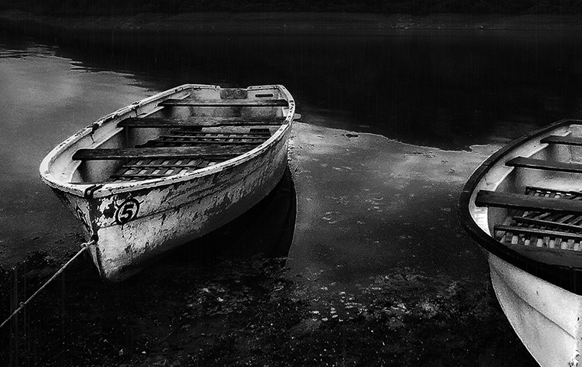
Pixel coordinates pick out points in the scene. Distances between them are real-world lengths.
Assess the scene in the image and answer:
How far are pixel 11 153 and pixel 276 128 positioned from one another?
7447 millimetres

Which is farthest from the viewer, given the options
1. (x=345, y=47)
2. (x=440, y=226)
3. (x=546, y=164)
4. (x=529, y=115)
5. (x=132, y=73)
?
(x=345, y=47)

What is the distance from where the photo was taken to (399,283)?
29.2 ft

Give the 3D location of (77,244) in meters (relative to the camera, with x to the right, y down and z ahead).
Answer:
(-3.46, 0.98, 10.69)

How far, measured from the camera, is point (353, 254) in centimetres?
1002

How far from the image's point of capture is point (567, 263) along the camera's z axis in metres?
6.69

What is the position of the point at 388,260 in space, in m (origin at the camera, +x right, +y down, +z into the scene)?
(1.54, 1.21, 9.69)

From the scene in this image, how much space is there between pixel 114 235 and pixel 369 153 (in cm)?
946

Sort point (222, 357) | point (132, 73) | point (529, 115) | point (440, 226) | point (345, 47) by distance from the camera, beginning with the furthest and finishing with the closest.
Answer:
point (345, 47)
point (132, 73)
point (529, 115)
point (440, 226)
point (222, 357)

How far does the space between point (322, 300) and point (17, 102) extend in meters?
20.6

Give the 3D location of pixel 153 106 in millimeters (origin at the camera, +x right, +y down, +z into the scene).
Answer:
(-3237, -1846, 15083)

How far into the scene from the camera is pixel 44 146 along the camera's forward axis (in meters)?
17.7

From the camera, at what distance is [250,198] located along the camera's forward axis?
37.4 feet

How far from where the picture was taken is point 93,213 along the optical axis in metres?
8.28

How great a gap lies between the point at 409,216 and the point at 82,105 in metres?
17.8

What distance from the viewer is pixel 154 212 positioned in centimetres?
899

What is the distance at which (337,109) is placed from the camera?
81.3 ft

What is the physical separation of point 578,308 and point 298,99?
23.4 metres

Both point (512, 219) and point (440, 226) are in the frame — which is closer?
point (512, 219)

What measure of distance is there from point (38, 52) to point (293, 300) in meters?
52.2

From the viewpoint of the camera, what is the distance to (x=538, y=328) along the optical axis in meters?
6.11

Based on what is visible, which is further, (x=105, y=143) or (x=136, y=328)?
(x=105, y=143)
